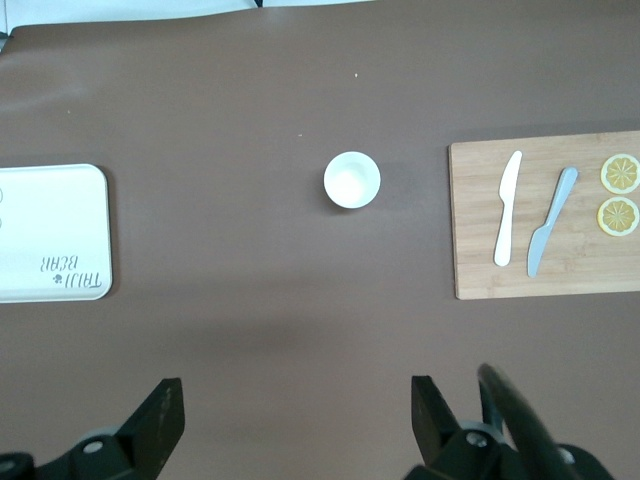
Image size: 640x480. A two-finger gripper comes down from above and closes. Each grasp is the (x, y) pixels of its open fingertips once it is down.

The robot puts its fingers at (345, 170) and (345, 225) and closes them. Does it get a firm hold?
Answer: No

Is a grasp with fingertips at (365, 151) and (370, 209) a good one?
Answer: Yes

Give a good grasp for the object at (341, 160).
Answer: [[321, 176], [381, 176]]

